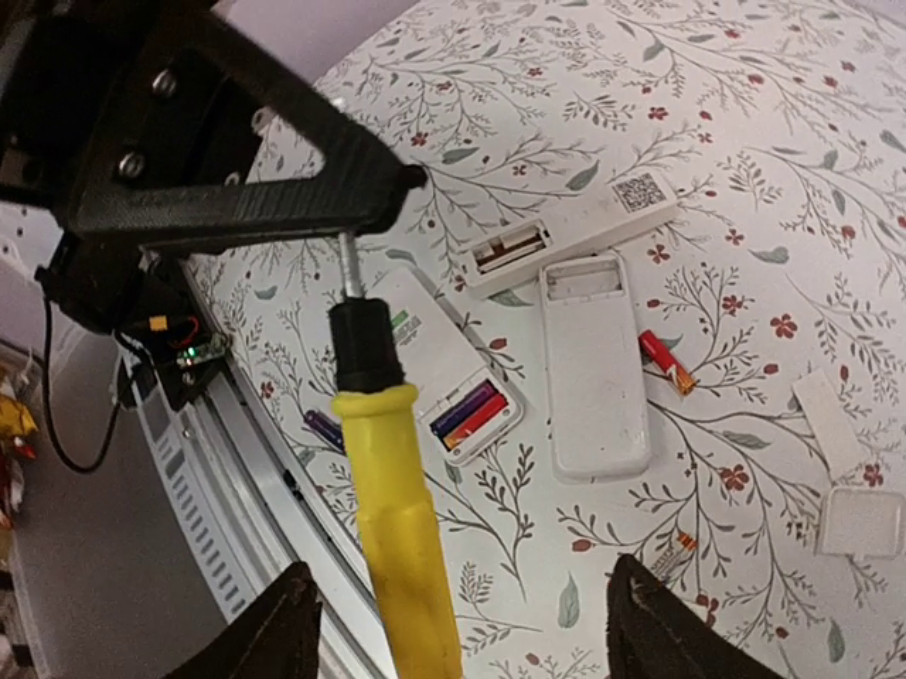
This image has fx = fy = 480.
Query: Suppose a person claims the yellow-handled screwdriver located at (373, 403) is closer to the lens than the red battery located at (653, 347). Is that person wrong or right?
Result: right
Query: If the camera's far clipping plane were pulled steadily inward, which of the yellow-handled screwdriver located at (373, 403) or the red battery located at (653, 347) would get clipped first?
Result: the red battery
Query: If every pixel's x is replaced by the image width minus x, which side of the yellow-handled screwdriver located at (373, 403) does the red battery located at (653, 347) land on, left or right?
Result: left
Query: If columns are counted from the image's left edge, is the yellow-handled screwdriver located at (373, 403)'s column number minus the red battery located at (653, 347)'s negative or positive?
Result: negative
